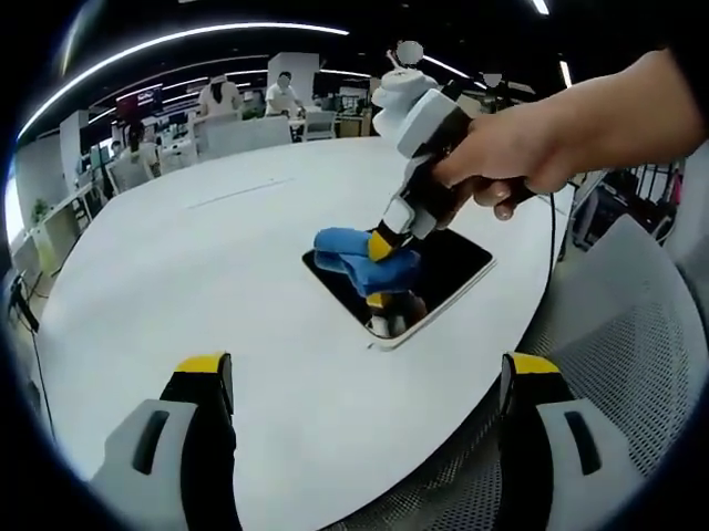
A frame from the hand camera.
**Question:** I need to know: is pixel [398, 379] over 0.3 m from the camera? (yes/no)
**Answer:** no

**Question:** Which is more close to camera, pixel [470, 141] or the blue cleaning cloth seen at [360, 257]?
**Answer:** pixel [470, 141]

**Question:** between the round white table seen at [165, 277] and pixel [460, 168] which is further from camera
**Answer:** round white table seen at [165, 277]

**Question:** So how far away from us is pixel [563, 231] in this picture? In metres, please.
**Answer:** 0.440

